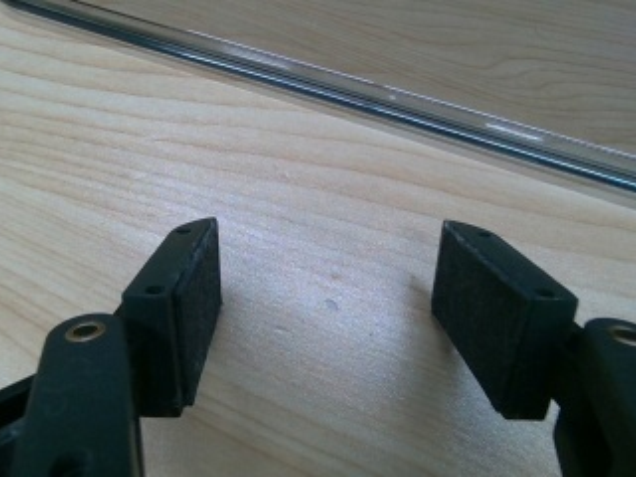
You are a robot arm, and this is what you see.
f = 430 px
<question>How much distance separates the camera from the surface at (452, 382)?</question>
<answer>From the lens, the surface at (452, 382) is about 0.099m away.</answer>
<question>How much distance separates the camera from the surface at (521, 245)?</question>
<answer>From the lens, the surface at (521, 245) is about 0.118m away.</answer>
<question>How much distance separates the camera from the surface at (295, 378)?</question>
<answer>From the lens, the surface at (295, 378) is about 0.098m away.</answer>
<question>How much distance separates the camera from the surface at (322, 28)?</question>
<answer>From the lens, the surface at (322, 28) is about 0.159m away.</answer>
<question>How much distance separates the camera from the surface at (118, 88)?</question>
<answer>From the lens, the surface at (118, 88) is about 0.140m away.</answer>
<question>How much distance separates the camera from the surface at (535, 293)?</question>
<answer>From the lens, the surface at (535, 293) is about 0.064m away.</answer>
